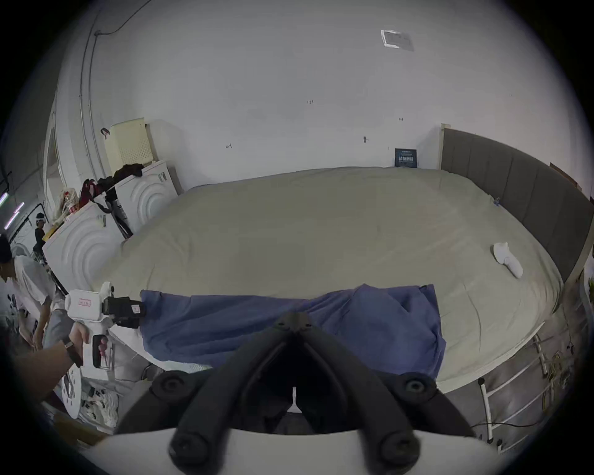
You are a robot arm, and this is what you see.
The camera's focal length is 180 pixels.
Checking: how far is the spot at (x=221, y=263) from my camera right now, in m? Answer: The spot at (x=221, y=263) sits about 0.443 meters away.
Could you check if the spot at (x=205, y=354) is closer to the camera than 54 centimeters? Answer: Yes.
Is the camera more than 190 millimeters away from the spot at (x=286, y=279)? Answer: Yes.
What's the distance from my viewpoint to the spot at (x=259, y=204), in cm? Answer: Somewhere near 72.0 centimeters.
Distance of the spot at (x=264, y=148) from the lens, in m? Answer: Looks like 1.126 meters.
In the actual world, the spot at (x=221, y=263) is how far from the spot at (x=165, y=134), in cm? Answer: I'd say 150.7 centimeters.
